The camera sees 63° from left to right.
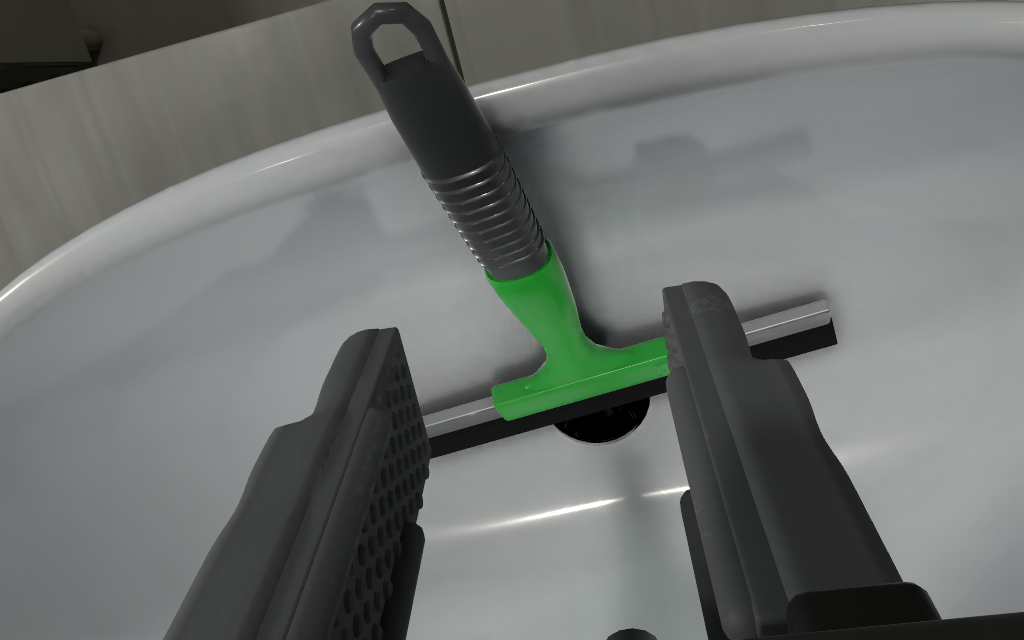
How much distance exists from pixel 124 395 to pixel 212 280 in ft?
0.249

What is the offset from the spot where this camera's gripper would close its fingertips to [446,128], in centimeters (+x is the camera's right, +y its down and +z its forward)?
(-2.2, -6.0, 6.5)

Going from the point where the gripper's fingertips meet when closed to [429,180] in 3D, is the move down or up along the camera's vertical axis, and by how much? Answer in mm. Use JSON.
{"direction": "up", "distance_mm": 49}

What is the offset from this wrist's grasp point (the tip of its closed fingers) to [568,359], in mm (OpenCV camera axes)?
(18, 7, 198)

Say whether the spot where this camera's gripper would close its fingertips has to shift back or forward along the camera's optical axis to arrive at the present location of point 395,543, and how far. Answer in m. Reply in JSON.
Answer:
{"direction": "back", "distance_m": 0.025}

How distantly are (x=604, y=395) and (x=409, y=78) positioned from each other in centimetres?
21.2

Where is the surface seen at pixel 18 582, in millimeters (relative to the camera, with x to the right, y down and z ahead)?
(-197, 105, 335)

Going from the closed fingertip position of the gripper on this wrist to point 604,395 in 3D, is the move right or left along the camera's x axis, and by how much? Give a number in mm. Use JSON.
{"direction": "right", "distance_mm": 37}

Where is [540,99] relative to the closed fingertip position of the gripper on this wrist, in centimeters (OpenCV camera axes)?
(0.3, -7.3, 8.6)

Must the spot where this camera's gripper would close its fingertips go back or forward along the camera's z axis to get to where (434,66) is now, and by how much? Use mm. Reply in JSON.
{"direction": "forward", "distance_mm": 50}

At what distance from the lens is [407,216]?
317 mm

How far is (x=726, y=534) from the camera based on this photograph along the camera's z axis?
0.088 m

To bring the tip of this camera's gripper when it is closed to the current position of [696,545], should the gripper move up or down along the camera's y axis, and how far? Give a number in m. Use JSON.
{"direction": "down", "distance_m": 0.022}

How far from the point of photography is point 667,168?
31.4 cm

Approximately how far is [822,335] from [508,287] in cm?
15.8

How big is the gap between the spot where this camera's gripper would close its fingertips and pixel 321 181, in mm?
131

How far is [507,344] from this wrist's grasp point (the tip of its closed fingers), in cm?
23.7

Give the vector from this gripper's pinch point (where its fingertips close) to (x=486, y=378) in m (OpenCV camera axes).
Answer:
(-0.017, 0.018, 0.243)

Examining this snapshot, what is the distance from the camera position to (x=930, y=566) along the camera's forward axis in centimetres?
33.7

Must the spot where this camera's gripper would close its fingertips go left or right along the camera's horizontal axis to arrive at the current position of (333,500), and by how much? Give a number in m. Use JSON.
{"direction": "left", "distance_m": 0.028}
